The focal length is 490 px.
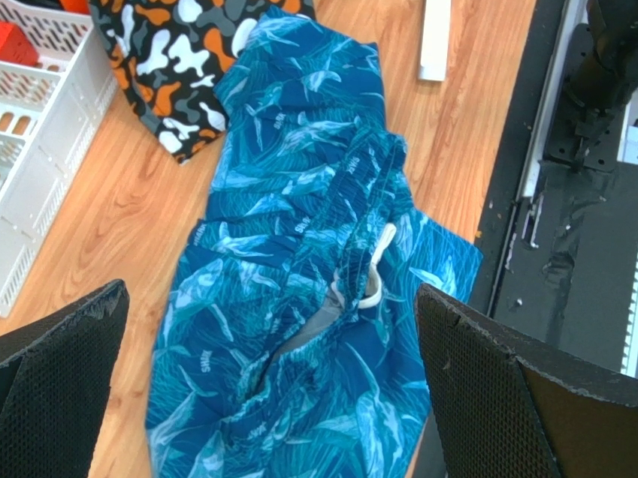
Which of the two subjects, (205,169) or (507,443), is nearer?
(507,443)

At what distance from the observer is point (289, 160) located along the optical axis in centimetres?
51.4

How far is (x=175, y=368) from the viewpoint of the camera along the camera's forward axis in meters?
0.440

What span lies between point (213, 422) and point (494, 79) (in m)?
0.489

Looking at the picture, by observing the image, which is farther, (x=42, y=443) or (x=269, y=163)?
(x=269, y=163)

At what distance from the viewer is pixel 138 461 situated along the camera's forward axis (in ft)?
1.398

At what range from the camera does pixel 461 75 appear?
59.2 centimetres

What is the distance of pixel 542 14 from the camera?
63.1 cm

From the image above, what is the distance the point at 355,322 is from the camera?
1.492ft

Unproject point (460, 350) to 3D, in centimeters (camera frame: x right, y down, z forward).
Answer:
(3.3, 2.6, 11.8)

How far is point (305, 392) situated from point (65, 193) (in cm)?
34.6

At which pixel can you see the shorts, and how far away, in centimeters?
(315,299), 45.8 centimeters

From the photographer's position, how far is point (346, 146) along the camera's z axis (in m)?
0.490

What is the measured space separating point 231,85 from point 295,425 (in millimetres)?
380

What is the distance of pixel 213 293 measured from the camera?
1.518ft

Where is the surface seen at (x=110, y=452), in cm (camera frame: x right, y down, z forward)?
(-19.1, 19.6, 42.8)

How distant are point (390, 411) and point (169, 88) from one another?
16.36 inches

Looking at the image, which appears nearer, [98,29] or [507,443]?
[507,443]
